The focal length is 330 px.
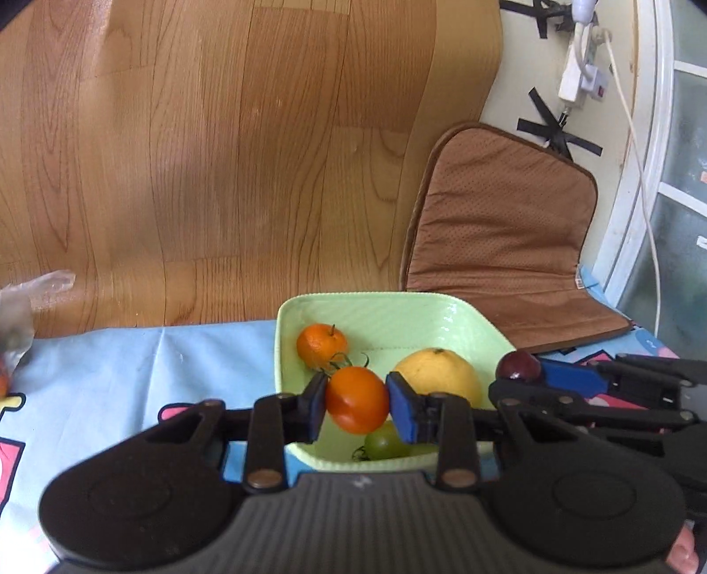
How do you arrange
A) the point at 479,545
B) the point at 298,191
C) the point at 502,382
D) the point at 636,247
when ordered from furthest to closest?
the point at 636,247, the point at 298,191, the point at 502,382, the point at 479,545

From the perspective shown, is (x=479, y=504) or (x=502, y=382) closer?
(x=479, y=504)

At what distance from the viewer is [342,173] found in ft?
1.064

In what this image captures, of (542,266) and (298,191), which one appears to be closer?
(298,191)

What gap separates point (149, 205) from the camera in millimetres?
268

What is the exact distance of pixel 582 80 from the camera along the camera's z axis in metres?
0.283

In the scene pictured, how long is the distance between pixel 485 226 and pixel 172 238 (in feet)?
1.218

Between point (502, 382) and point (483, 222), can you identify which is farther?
point (483, 222)

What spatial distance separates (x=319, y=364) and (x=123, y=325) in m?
0.219

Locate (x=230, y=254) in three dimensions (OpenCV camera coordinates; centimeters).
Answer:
(-14.0, -5.3, 33.2)

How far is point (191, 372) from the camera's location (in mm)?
238

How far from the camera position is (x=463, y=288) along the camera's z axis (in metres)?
0.420

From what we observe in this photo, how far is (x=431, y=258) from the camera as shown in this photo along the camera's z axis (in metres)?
0.396

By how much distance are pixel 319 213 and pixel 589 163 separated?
18.34 inches

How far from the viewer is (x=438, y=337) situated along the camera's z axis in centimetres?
30.3

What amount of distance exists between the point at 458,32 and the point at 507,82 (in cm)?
11.0

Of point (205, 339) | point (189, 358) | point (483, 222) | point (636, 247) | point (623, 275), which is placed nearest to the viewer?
point (189, 358)

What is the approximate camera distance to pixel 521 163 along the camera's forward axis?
36.4 centimetres

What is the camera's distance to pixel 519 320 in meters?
0.361

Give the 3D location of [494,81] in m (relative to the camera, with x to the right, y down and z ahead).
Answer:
(0.162, -0.271, 0.310)

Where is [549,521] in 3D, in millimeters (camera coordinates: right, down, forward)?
(34, 39, 42)

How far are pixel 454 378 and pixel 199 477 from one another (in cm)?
15.9

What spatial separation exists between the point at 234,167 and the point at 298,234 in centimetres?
10.3
